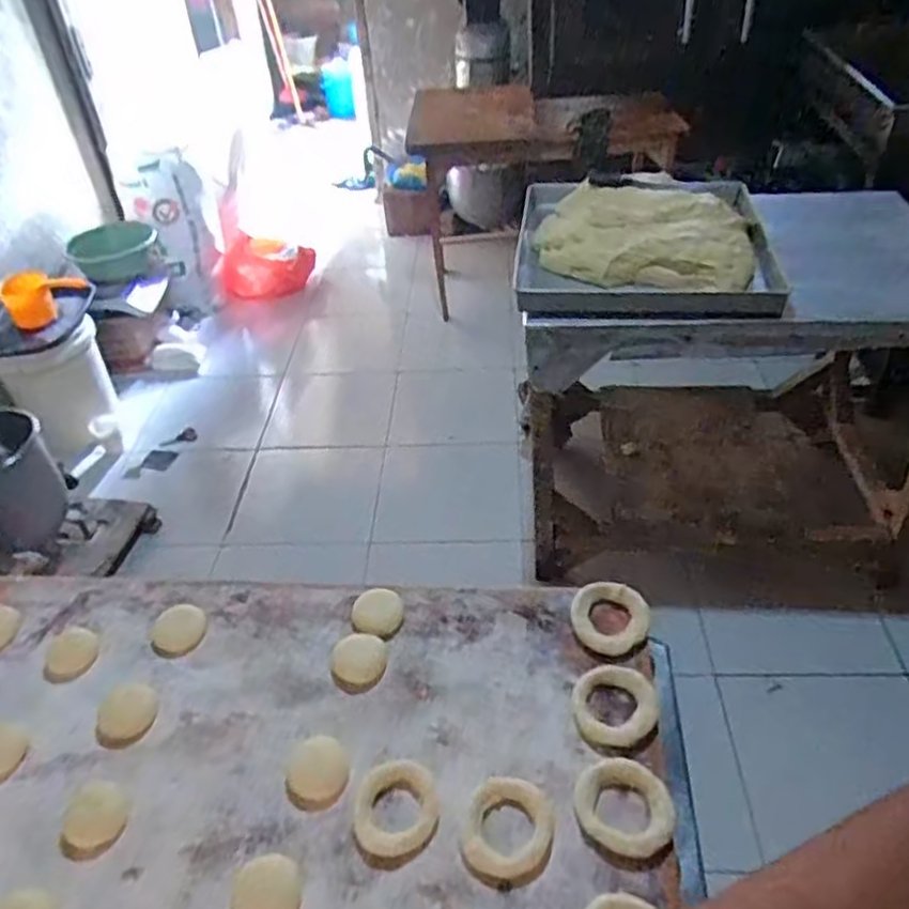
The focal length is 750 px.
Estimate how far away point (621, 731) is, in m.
0.536
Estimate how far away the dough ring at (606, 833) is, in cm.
48.8
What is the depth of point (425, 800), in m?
0.495
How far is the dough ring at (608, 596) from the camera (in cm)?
59.6
